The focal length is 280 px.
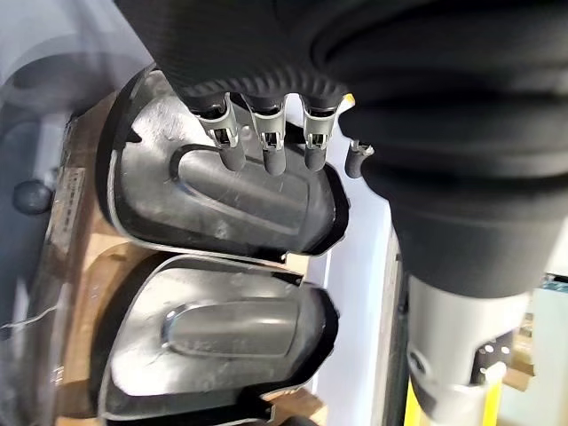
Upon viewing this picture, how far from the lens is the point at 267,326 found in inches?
16.52

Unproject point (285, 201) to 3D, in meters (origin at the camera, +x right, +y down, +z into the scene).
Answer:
(-0.008, -0.043, 0.424)

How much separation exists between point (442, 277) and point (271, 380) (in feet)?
1.499

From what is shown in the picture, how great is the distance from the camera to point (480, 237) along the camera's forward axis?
0.051m

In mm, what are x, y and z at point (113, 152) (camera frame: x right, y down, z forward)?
(-141, -61, 222)

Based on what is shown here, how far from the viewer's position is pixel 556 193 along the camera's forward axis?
0.149ft

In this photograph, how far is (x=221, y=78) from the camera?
0.083m

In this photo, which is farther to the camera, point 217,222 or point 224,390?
point 224,390

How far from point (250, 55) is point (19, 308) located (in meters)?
0.567

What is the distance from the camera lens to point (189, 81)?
0.287 ft

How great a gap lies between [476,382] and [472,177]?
0.162ft

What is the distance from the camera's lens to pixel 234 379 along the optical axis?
394 mm

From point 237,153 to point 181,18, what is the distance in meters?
0.101

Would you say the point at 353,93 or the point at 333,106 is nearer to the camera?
the point at 353,93

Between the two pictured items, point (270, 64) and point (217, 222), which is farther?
point (217, 222)

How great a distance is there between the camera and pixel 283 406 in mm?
454

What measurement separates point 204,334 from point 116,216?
0.188 m

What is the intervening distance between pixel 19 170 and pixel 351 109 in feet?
1.811

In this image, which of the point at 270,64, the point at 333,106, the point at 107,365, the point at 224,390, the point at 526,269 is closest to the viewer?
the point at 526,269

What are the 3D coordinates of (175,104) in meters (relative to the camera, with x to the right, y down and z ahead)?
(-0.121, -0.131, 0.293)

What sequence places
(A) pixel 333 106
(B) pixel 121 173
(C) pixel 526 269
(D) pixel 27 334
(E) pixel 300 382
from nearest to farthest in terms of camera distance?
(C) pixel 526 269 < (A) pixel 333 106 < (B) pixel 121 173 < (D) pixel 27 334 < (E) pixel 300 382

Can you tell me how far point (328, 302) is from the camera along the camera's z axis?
0.488m

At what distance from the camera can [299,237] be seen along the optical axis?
1.490 feet
